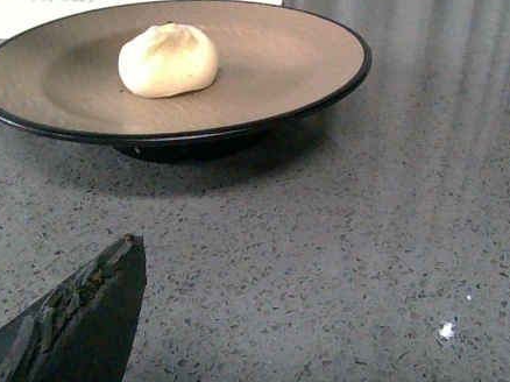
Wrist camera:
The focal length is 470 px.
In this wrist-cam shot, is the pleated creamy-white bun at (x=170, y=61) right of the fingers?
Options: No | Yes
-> No
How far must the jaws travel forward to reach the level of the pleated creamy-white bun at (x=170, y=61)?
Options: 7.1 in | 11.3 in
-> 7.1 in
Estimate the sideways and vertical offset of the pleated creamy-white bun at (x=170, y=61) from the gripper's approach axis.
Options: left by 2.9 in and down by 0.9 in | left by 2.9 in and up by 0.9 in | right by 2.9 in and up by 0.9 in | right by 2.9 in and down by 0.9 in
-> left by 2.9 in and down by 0.9 in
